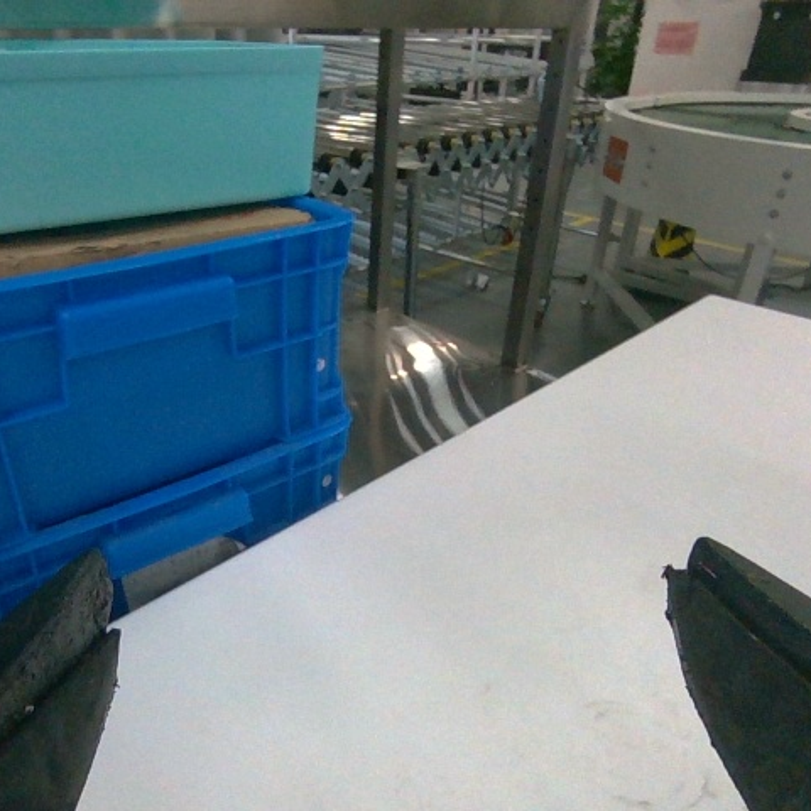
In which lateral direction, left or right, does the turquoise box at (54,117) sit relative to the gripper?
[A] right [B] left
B
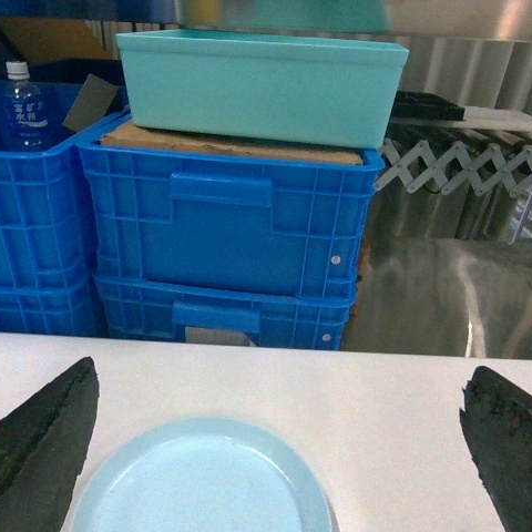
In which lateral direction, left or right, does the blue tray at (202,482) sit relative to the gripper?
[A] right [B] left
B
